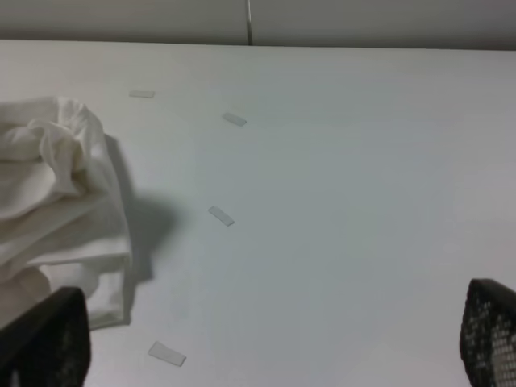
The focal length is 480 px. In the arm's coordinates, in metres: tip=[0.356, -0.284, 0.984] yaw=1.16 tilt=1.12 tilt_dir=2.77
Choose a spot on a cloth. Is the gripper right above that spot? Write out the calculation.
Cloth: pixel (65, 235)
Going straight down, the gripper lands: below the picture
Gap right in the picture ≈ -0.154 m
Gap up in the picture ≈ 0.158 m
Picture right, in the arm's axes = (cos(yaw), sin(yaw)) = (cos(1.16), sin(1.16)) = (0.399, 0.917)
Picture up, in the arm's axes = (-sin(yaw), cos(yaw)) = (-0.917, 0.399)
Move = gap right · picture right + gap up · picture up = -0.154 · (0.399, 0.917) + 0.158 · (-0.917, 0.399) = (-0.206, -0.078) m
Goal = tip + move = (0.356, -0.284) + (-0.206, -0.078) = (0.150, -0.362) m
Length of the move = √((-0.206)² + (-0.078)²) = 0.220 m
Lined up (within 0.02 m)? 0.220 ≥ 0.02, so no
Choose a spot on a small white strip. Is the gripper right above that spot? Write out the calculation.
Small white strip: pixel (158, 351)
Going straight down, the gripper lands: below the picture
Gap right in the picture ≈ -0.085 m
Gap up in the picture ≈ 0.086 m
Picture right, in the arm's axes = (cos(yaw), sin(yaw)) = (cos(1.16), sin(1.16)) = (0.399, 0.917)
Picture up, in the arm's axes = (-sin(yaw), cos(yaw)) = (-0.917, 0.399)
Move = gap right · picture right + gap up · picture up = -0.085 · (0.399, 0.917) + 0.086 · (-0.917, 0.399) = (-0.113, -0.044) m
Goal = tip + move = (0.356, -0.284) + (-0.113, -0.044) = (0.243, -0.328) m
Length of the move = √((-0.113)² + (-0.044)²) = 0.121 m
Lined up (within 0.02 m)? 0.121 ≥ 0.02, so no
